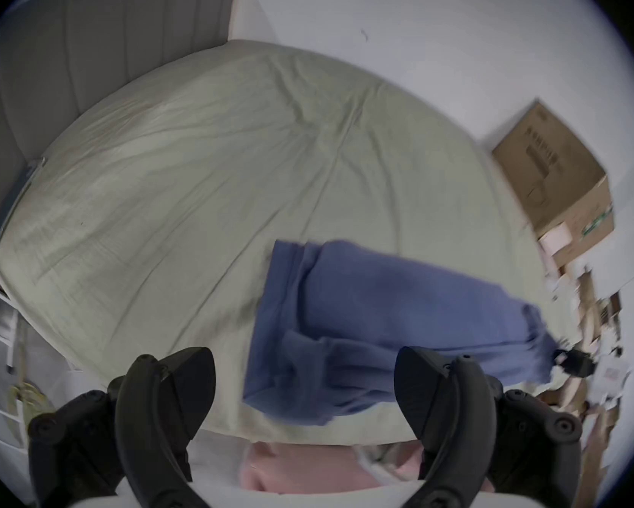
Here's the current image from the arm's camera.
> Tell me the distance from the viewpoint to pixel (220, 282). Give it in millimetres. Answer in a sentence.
The depth of pixel (220, 282) is 164 millimetres.
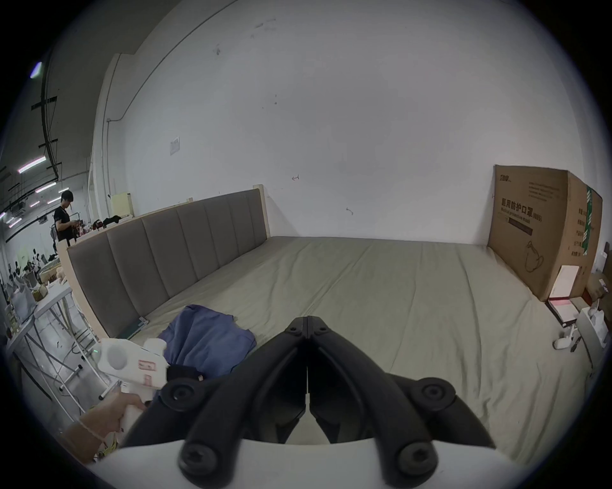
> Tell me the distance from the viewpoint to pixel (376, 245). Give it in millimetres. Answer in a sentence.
The depth of pixel (376, 245) is 929 millimetres.
